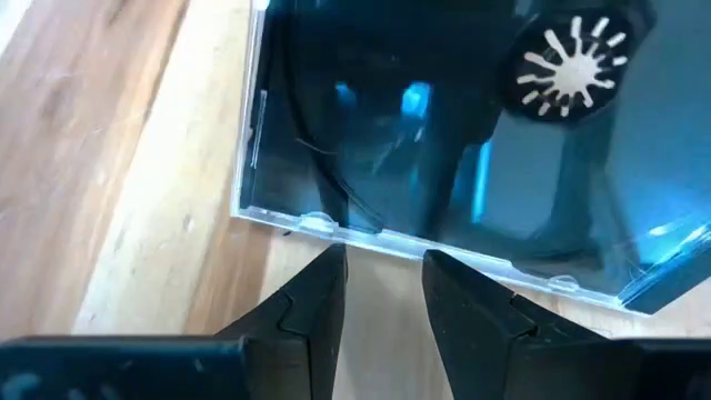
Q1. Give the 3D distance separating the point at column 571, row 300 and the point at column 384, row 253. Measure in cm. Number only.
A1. 6.2

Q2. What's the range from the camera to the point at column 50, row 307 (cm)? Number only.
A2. 8.2

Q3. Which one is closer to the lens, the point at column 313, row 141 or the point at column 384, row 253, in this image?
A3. point at column 313, row 141

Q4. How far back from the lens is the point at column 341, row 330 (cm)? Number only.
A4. 9.7

